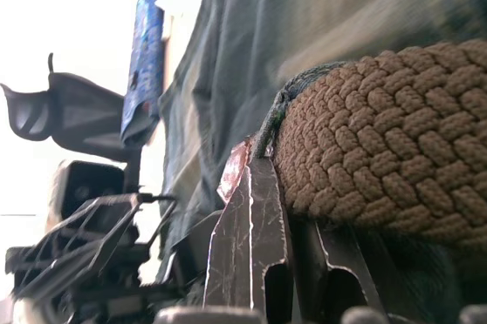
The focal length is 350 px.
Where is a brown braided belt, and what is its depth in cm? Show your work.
Position in the image: (410, 141)
Endpoints: (404, 50), (404, 233)
Apparent span = 233 − 50 = 183 px
True span ≈ 3.3 cm
Distance from the camera = focal length × true span ÷ apparent span = 350 × 3.3 ÷ 183 = 6.3 cm
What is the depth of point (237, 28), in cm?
25.5
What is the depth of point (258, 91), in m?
0.216
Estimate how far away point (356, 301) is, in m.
0.056
